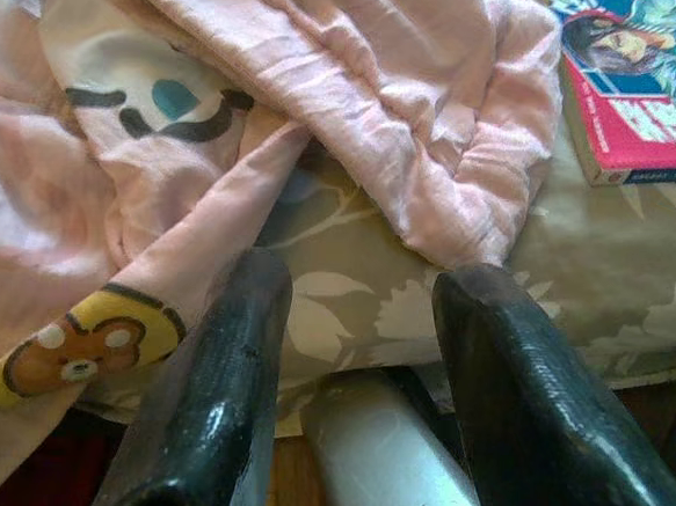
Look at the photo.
Tell me the distance between the camera and the point at x=263, y=196. Measure in centimetres. A rough figure will do. 20 cm
Distance, the point at x=9, y=121 to the point at x=630, y=226? Measure in centimetres. A rough figure will do. 31 cm
Where along the depth axis is the point at x=630, y=226, counting from the camera? Measure in centimetres. A rough figure will do. 26 cm
What is the distance between the camera and the point at x=379, y=429? Measure in centimetres. A rough figure will do. 24 cm
the depth at the point at x=22, y=452? Measure in centimetres. A rough figure will do. 23 cm
What's the range from the camera to the point at x=566, y=308? Measure in centimetres. A rough figure will do. 26 cm
Give the depth of the point at x=9, y=121 relative to the camera. Measure in centimetres. A rough figure will do. 20 cm
need distance the point at x=263, y=196 to the point at x=379, y=429
Measure in centimetres. A rough figure will do. 13 cm
